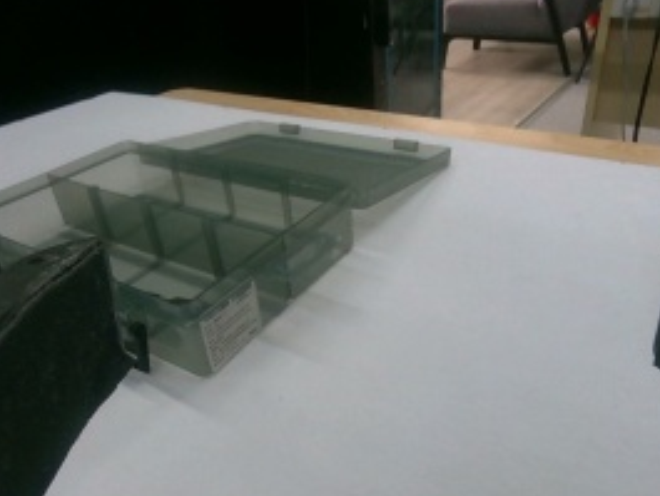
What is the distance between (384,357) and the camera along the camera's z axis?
24.0 cm

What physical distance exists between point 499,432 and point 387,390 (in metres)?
0.048

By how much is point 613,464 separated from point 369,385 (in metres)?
0.095

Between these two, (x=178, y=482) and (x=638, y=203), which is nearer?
(x=178, y=482)

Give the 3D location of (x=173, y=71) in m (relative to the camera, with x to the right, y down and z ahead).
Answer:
(-0.298, -0.336, 1.049)

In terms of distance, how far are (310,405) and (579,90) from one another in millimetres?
2998

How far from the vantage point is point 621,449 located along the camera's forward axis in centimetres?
18.6

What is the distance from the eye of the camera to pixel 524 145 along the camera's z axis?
490mm

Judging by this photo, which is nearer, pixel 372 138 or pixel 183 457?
pixel 183 457

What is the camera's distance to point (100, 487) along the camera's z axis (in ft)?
0.643

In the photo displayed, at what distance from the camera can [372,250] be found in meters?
0.320

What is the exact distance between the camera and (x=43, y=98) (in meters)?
0.836

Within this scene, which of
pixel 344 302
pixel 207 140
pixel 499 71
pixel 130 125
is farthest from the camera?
pixel 499 71

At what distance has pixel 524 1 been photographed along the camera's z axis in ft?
8.965

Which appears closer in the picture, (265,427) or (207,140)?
(265,427)

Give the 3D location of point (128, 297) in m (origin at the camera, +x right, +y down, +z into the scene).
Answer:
(-0.085, 0.021, 0.231)

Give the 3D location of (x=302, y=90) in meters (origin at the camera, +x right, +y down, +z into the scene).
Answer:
(-0.072, -0.420, 1.468)

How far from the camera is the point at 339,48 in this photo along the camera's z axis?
1527mm

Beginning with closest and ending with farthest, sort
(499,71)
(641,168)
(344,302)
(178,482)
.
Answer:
(178,482), (344,302), (641,168), (499,71)

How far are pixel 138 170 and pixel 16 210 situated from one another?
0.297ft

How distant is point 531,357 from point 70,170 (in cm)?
31.0

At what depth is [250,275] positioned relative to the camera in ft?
0.788

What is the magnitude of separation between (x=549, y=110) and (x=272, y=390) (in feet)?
8.666
